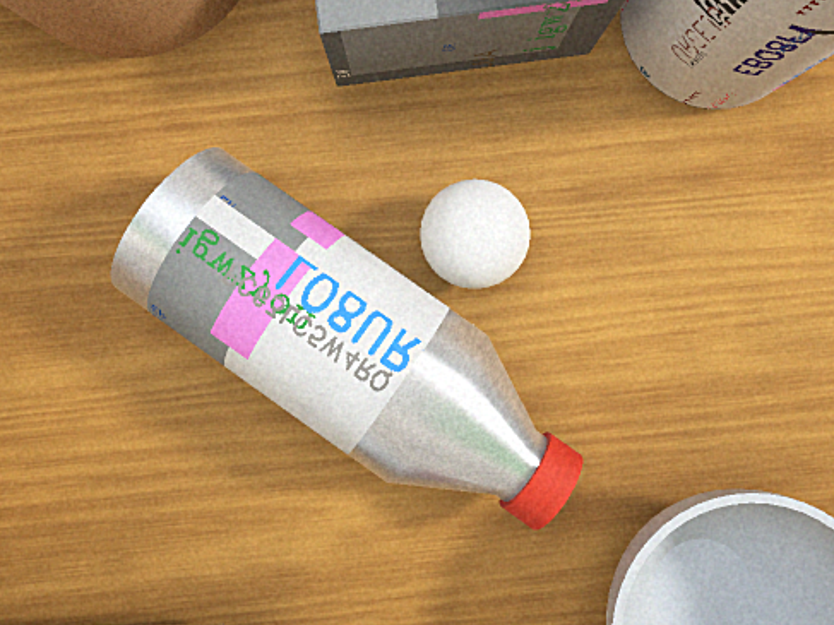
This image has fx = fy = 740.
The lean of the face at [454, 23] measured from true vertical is 1 deg.
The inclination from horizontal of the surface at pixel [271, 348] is 25 deg.
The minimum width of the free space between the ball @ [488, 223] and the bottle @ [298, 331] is 9 mm.
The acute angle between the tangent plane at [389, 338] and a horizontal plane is 22 deg.
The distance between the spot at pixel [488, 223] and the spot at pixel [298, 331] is 73 mm.
